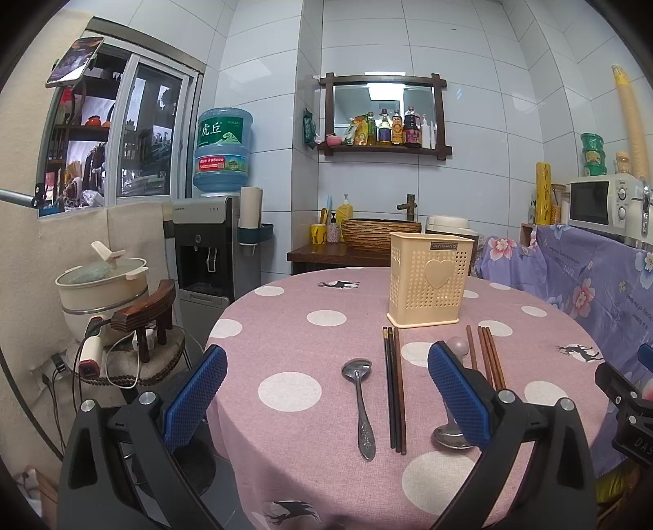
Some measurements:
Prompt: The point at column 300, row 296 is it farther from camera than the point at column 207, row 335?
1. No
2. Yes
Response: 1. No

Prompt: Need depth of the point at column 226, row 72 from the camera.
1. 46.6 centimetres
2. 100.0 centimetres
Response: 2. 100.0 centimetres

Prompt: In this image, which is closer: the point at column 445, row 424 or the point at column 222, row 236?
1. the point at column 445, row 424
2. the point at column 222, row 236
Response: 1. the point at column 445, row 424

